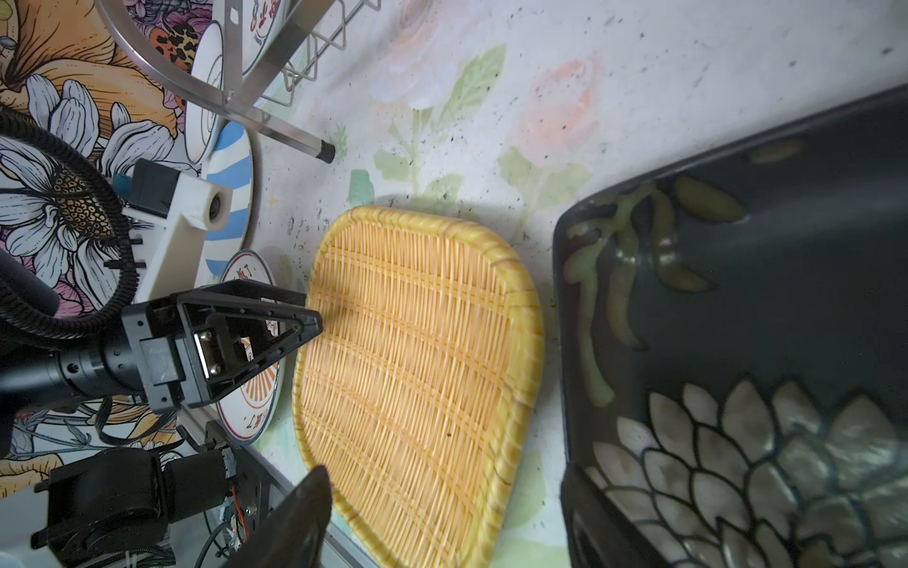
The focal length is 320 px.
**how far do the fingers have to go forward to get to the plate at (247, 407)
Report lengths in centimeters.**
That'd be 20.4 cm.

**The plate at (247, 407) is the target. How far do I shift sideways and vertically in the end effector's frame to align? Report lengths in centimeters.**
Move the gripper 22.5 cm to the left and 17.5 cm down.

